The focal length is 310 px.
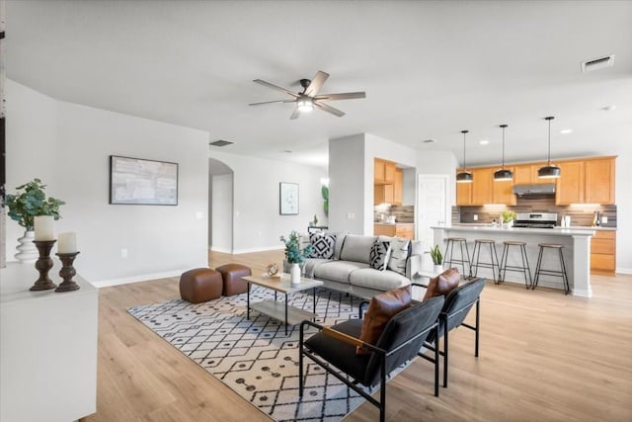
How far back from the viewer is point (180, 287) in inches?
164

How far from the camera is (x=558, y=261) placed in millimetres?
4934

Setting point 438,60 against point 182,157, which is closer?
point 438,60

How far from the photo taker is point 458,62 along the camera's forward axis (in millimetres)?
3133

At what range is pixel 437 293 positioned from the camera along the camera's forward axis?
2.24 m

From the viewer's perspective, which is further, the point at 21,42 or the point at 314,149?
the point at 314,149

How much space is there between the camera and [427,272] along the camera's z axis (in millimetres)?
4129

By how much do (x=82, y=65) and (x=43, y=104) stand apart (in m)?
1.44

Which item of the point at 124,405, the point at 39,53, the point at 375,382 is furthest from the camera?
the point at 39,53

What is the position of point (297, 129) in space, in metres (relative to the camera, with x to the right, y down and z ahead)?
(-0.35, -1.54, 5.84)

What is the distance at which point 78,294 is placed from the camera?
169 centimetres

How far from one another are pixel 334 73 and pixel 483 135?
429 centimetres

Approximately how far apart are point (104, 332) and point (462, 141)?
22.8ft

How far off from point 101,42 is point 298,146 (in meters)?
4.79

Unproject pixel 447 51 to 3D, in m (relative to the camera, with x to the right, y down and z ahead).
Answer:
(1.25, -1.51, 2.92)

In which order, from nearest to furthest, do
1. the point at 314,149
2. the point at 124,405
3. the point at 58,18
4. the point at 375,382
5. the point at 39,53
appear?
the point at 375,382
the point at 124,405
the point at 58,18
the point at 39,53
the point at 314,149

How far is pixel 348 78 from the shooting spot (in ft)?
11.5

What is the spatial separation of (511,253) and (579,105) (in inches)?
97.4

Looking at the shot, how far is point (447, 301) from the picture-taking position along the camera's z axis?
2.17 m

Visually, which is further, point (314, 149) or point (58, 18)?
point (314, 149)

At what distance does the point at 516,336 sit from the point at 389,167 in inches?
179

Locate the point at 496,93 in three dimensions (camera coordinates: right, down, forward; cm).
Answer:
(232, -151, 396)

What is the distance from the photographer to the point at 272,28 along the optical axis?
256 cm
